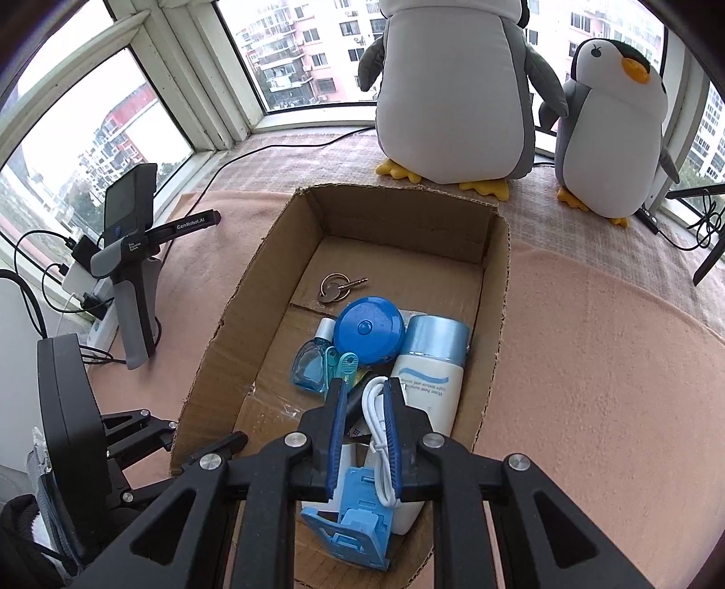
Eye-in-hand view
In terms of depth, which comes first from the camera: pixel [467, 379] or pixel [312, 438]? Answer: pixel [312, 438]
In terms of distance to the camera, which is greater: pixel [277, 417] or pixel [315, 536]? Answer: pixel [277, 417]
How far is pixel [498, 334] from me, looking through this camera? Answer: 13.9 centimeters
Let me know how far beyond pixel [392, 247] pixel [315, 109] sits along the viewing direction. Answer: 14.1 centimeters
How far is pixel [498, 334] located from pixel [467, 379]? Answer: 4.6 centimeters
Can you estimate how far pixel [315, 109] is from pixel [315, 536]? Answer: 56.9 centimeters
